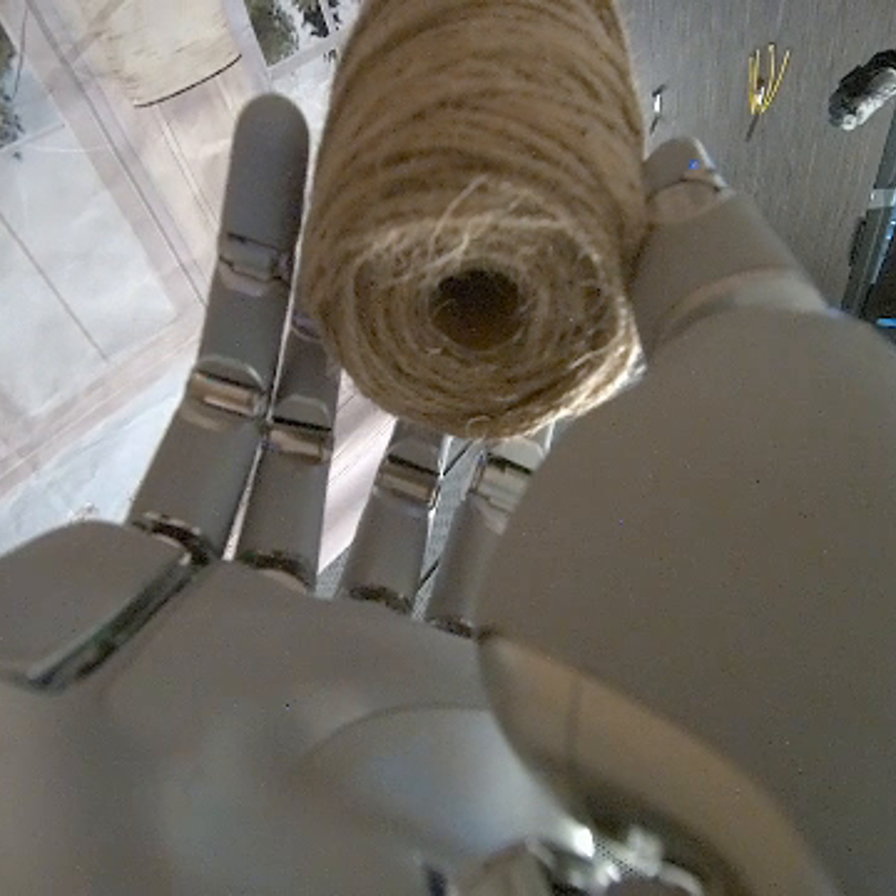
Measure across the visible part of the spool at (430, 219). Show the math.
True size: about 5.4 cm
Edges: (309, 219), (643, 219)
Size in the image = 643 - 309 = 334 px
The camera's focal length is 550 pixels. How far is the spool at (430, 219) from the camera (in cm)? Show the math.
Distance from the camera = focal length * true size / size in the image = 550 * 5.4 / 334 = 8.9 cm
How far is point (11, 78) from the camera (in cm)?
39.6
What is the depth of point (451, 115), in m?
0.082
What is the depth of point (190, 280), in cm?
52.5
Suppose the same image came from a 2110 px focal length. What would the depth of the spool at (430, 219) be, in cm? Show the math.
Distance from the camera = focal length * true size / size in the image = 2110 * 5.4 / 334 = 34.1 cm
